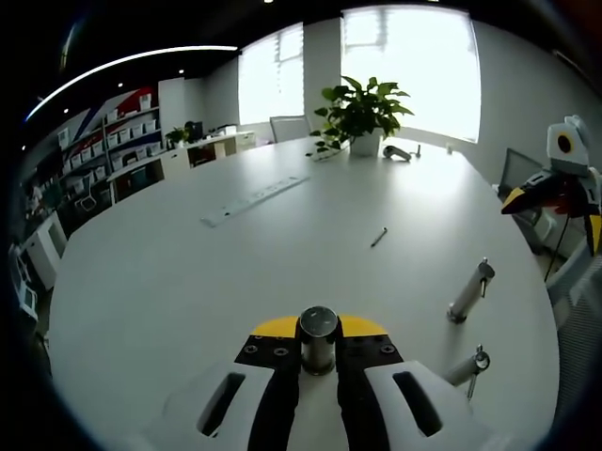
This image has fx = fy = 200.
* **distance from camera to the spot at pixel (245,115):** 132.9 inches.
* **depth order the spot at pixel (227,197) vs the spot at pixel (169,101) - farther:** The spot at pixel (169,101).
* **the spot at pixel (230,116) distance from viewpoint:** 141.4 inches.
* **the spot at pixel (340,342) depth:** 3.3 inches.
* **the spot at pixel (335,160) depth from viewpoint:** 27.7 inches.
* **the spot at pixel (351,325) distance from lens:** 3.7 inches.
